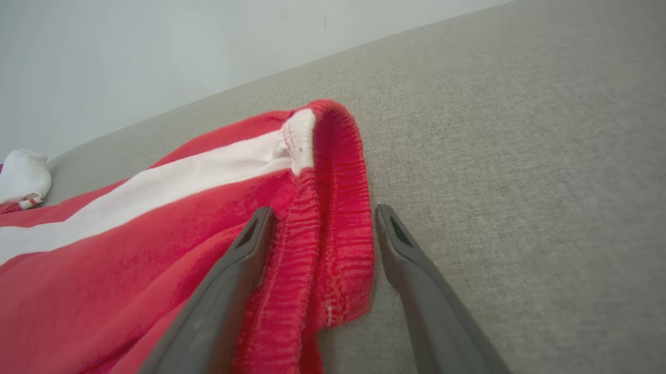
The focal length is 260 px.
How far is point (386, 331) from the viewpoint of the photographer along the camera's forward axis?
85 mm

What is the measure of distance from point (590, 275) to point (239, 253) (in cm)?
11.1

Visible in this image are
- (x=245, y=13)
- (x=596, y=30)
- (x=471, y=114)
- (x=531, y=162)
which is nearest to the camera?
(x=531, y=162)

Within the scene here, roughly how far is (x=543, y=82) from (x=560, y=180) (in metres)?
0.073

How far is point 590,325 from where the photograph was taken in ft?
0.229

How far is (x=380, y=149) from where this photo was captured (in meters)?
0.138

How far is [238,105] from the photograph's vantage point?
0.248 meters

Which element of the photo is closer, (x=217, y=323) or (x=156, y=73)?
(x=217, y=323)

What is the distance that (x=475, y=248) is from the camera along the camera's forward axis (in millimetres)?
92

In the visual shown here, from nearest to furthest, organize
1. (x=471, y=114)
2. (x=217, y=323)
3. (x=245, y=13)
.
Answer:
(x=217, y=323), (x=471, y=114), (x=245, y=13)

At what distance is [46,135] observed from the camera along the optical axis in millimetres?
580

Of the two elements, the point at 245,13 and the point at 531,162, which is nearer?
the point at 531,162

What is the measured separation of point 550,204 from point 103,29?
0.641m

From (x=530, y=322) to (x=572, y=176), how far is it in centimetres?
6.2

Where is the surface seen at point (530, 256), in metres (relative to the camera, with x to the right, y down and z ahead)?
(0.068, 0.024, 0.085)

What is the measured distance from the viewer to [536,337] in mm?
72

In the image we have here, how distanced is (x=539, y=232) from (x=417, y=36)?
8.40 inches

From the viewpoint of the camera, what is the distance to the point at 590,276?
0.251 ft

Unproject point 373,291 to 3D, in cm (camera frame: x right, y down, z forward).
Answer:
(1.5, 3.8, 9.1)

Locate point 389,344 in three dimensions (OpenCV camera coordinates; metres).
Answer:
(0.019, 0.052, 0.082)

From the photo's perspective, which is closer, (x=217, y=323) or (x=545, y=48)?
(x=217, y=323)

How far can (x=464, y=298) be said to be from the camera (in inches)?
3.29

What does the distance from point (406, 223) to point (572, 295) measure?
0.056m
